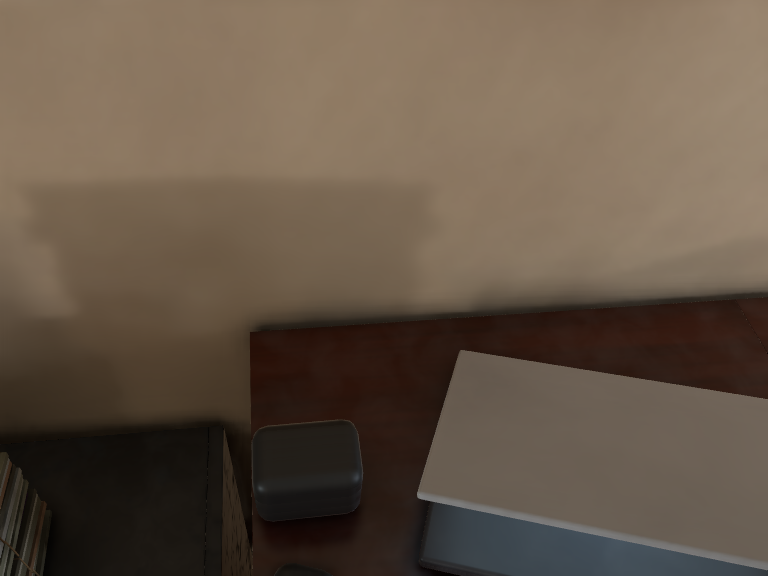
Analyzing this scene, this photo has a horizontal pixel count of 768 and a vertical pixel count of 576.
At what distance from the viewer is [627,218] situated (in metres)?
0.756

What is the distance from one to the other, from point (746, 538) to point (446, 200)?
39.4 centimetres

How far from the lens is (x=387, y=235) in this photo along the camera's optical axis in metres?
0.724

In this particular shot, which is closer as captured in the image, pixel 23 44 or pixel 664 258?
pixel 23 44

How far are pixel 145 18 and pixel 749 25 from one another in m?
0.502

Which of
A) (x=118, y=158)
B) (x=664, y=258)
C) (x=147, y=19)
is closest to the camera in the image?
(x=147, y=19)

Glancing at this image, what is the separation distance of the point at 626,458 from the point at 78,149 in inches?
21.42

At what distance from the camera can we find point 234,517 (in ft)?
3.359

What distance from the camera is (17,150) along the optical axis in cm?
58.2

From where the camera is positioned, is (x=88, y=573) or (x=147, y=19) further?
(x=88, y=573)

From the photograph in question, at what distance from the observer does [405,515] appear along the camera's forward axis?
26.18 inches

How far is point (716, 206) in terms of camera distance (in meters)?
0.761

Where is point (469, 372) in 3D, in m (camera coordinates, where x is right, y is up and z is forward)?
(0.090, -0.089, 0.713)

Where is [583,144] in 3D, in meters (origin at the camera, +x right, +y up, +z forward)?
(0.195, 0.140, 0.665)

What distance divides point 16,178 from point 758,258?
831mm

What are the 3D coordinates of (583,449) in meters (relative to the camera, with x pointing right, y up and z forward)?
(0.174, -0.141, 0.594)

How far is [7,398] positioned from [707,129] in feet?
2.837

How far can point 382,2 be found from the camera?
0.526 meters

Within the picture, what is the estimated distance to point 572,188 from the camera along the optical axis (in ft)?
2.325

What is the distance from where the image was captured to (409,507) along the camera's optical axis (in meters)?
0.671

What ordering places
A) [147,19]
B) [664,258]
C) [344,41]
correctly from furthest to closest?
[664,258] > [344,41] > [147,19]

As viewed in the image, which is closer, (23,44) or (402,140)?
(23,44)

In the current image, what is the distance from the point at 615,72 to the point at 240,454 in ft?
2.495
